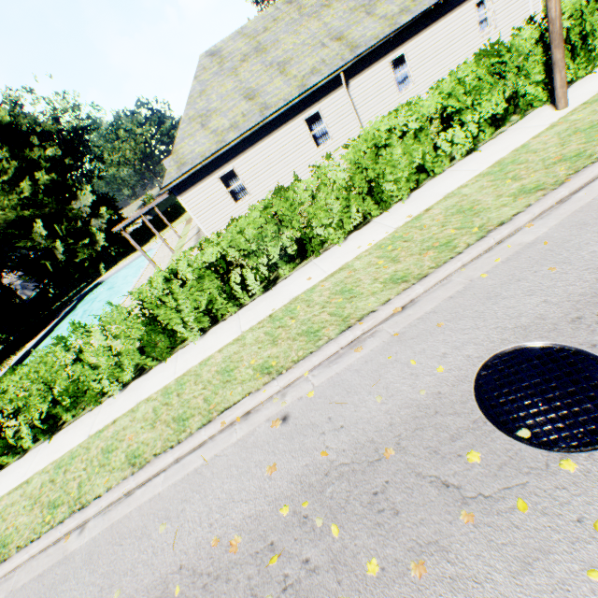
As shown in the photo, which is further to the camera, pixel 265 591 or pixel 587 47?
pixel 587 47

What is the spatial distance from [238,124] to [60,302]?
123ft

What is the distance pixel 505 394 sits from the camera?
2912 mm

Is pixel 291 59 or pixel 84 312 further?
pixel 84 312

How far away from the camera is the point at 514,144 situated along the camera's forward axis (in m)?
6.59

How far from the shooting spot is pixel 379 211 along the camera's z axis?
724cm

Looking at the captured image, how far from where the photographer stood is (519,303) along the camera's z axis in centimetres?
361

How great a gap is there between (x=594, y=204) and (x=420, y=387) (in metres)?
3.70

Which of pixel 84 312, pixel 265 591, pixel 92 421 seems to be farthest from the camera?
pixel 84 312

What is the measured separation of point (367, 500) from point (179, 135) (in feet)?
55.4

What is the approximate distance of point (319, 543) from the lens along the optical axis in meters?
2.76

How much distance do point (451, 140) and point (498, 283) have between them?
5801 mm

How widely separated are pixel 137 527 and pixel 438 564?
3818 millimetres

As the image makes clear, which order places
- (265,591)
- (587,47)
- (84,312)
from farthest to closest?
(84,312) > (587,47) > (265,591)

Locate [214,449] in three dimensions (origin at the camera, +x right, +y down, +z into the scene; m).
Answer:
(-1.24, 2.21, 4.38)

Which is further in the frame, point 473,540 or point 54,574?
point 54,574

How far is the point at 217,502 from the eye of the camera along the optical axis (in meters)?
3.67

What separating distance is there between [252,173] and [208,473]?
45.4ft

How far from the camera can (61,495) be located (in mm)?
5285

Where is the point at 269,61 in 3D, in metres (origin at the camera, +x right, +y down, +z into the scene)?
(-1.48, -11.99, 15.07)

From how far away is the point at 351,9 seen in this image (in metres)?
15.0

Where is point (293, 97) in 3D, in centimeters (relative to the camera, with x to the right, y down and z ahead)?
(-24, -932, 1384)

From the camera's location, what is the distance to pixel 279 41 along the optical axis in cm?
1540
